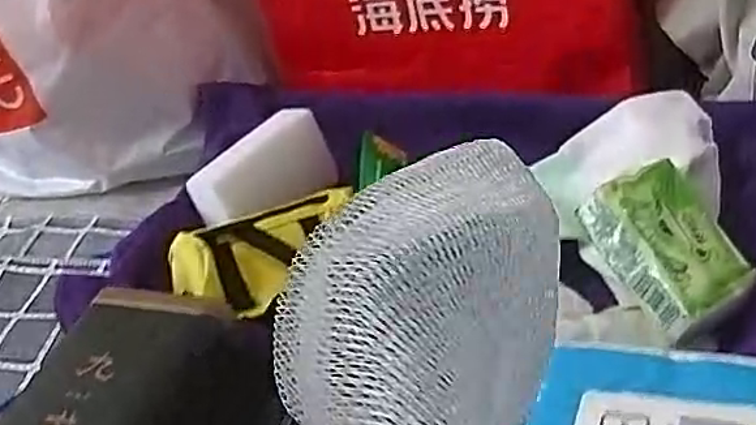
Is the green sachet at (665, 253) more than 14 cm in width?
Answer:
no
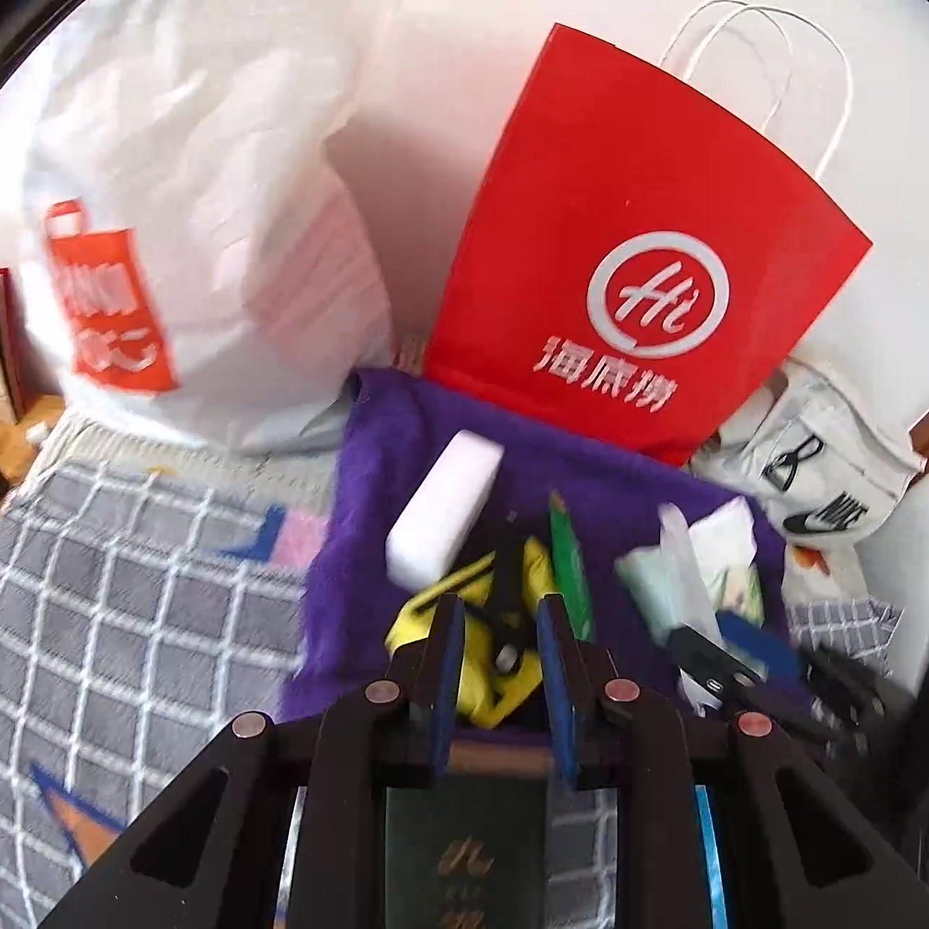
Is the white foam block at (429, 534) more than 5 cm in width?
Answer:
no
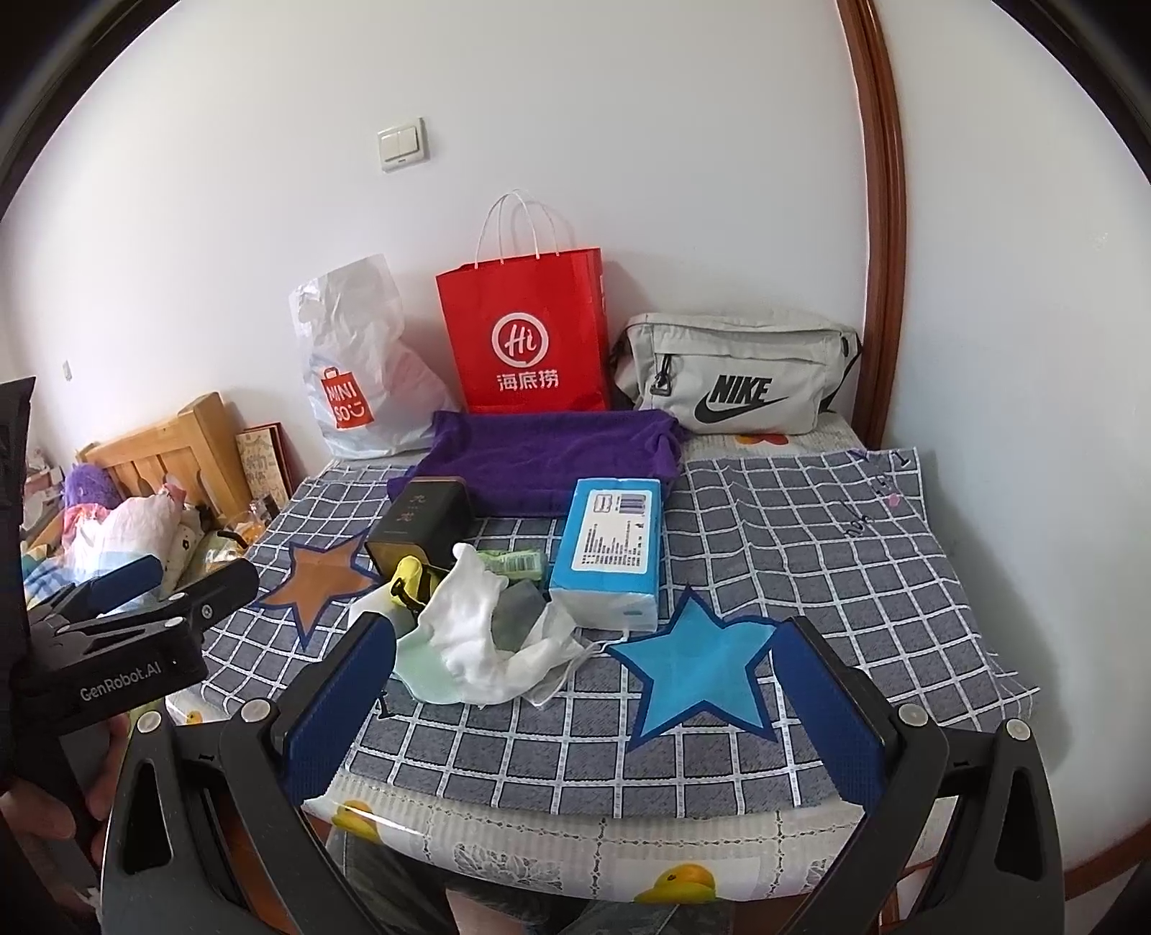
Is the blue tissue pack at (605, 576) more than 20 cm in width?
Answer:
no
